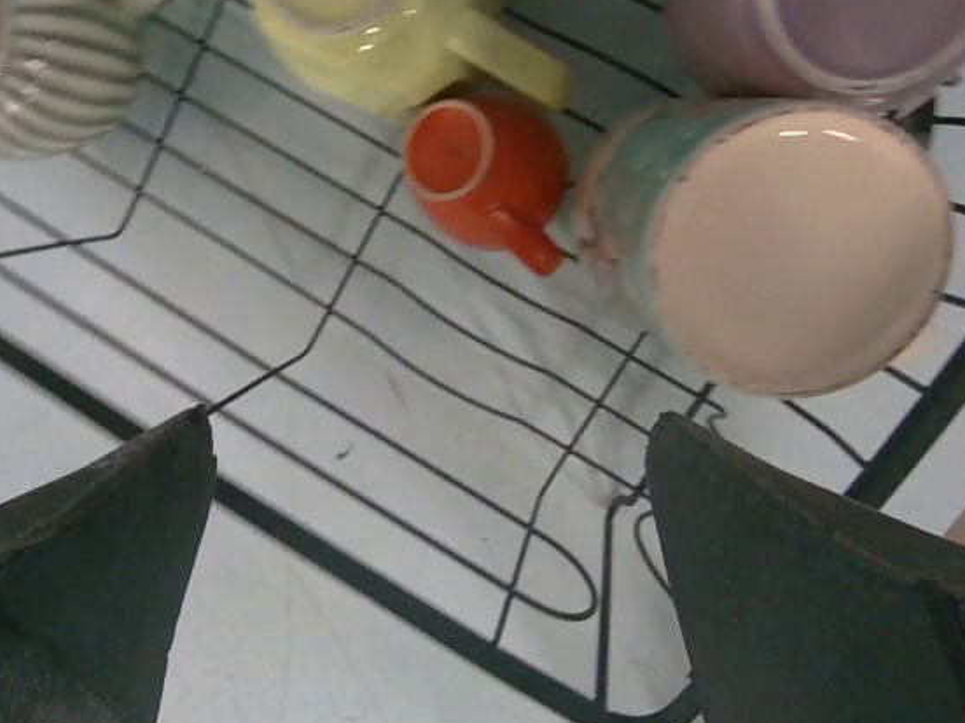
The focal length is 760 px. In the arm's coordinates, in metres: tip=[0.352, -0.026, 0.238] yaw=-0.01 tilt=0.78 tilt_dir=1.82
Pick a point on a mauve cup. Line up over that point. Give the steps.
Mauve cup: at (840, 11)
Spot straight below the gripper: (541, 311)
Error right in the image ≈ 0.096 m
Error up in the image ≈ 0.104 m
Image right, in the arm's axes = (cos(yaw), sin(yaw)) = (cos(-0.01), sin(-0.01)) = (1.000, -0.010)
Image up, in the arm's axes = (-sin(yaw), cos(yaw)) = (0.010, 1.000)
Move = error right × image right + error up × image up = 0.096 × (1.000, -0.010) + 0.104 × (0.010, 1.000) = (0.097, 0.103) m
Target = tip + move = (0.352, -0.026) + (0.097, 0.103) = (0.449, 0.077) m
Distance to move = √(0.097² + 0.103²) = 0.141 m
Lined up before the move (within 0.02 m)? 0.141 ≥ 0.02, so no
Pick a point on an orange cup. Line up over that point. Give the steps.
Orange cup: at (483, 149)
Spot straight below the gripper: (541, 311)
Error right in the image ≈ -0.016 m
Error up in the image ≈ 0.069 m
Image right, in the arm's axes = (cos(yaw), sin(yaw)) = (cos(-0.01), sin(-0.01)) = (1.000, -0.010)
Image up, in the arm's axes = (-sin(yaw), cos(yaw)) = (0.010, 1.000)
Move = error right × image right + error up × image up = -0.016 × (1.000, -0.010) + 0.069 × (0.010, 1.000) = (-0.015, 0.069) m
Target = tip + move = (0.352, -0.026) + (-0.015, 0.069) = (0.337, 0.043) m
Distance to move = √((-0.015)² + 0.069²) = 0.071 m
Lined up before the move (within 0.02 m)? 0.071 ≥ 0.02, so no
